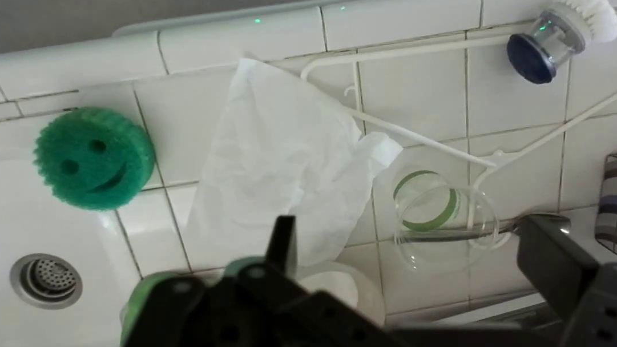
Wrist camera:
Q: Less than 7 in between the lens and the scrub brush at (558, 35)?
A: No.
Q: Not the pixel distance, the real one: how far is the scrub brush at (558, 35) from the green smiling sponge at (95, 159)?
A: ~17.5 in.
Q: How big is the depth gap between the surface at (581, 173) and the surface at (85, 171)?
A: ~2.5 in.
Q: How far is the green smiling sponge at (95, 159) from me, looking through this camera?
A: ~16.0 in.
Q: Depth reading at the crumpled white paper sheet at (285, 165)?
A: ~17.7 in.
